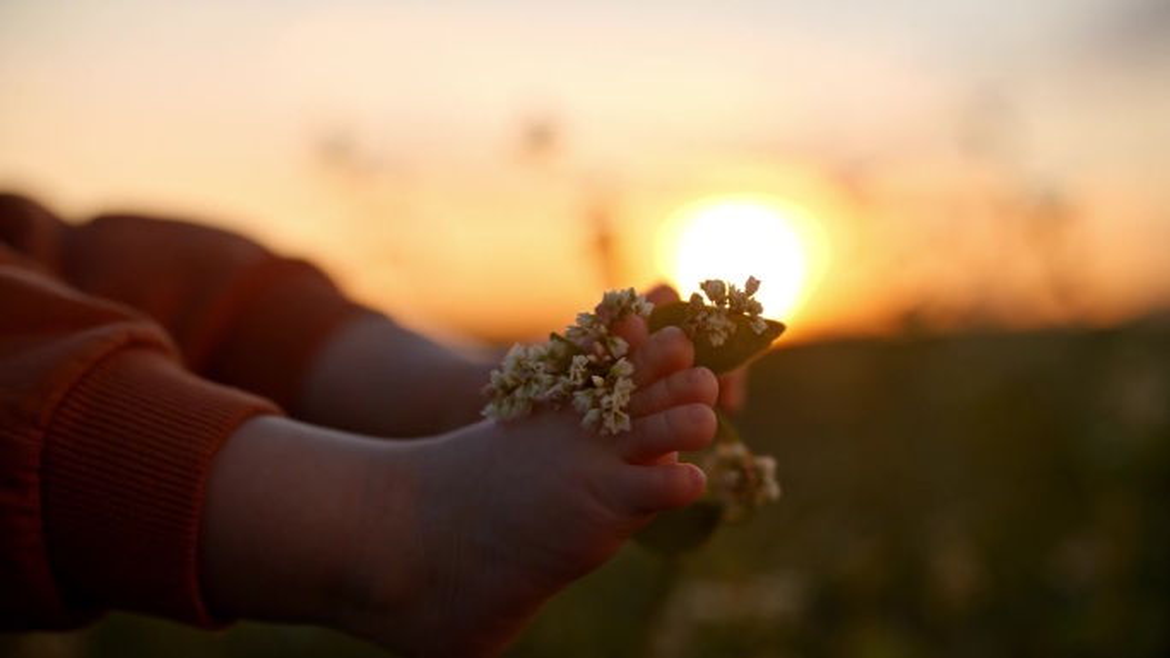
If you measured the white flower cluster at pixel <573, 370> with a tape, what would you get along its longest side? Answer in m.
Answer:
0.048
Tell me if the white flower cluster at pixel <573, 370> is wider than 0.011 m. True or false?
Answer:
True
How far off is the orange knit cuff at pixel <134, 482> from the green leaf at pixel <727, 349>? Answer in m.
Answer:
0.158
